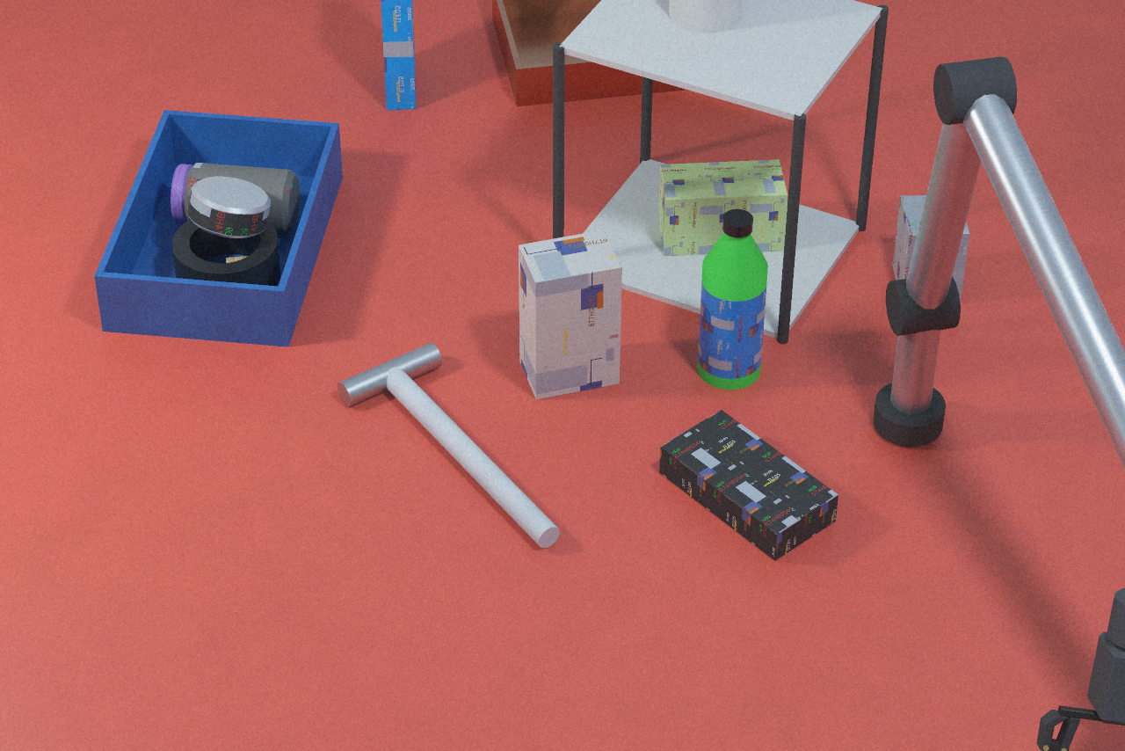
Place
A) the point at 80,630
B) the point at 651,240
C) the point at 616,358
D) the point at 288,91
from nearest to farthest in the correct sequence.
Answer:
the point at 80,630 < the point at 616,358 < the point at 651,240 < the point at 288,91

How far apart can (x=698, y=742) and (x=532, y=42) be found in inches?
44.05

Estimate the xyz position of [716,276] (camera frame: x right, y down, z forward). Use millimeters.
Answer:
(153, -98, 2525)

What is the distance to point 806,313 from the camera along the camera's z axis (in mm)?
2704

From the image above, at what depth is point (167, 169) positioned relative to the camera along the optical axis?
2.860 meters

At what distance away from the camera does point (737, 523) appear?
2445mm

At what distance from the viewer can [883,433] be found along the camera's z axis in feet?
8.354

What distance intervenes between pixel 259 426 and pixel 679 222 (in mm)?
512

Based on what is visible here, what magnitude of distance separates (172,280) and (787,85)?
2.172 feet

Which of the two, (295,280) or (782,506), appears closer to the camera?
(782,506)

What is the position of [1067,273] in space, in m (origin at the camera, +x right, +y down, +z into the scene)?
(0.424, -0.086, 2.134)

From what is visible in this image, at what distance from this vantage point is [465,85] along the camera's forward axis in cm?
302.2

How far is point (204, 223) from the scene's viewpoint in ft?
8.787

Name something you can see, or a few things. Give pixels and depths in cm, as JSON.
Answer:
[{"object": "box", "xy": [715, 193], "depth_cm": 272.2}, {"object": "hammer", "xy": [447, 433], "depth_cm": 252.3}]

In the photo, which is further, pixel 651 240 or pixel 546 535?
pixel 651 240

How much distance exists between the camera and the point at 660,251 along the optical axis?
9.094 feet

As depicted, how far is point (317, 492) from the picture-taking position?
2493 millimetres

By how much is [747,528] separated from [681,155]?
0.628 m
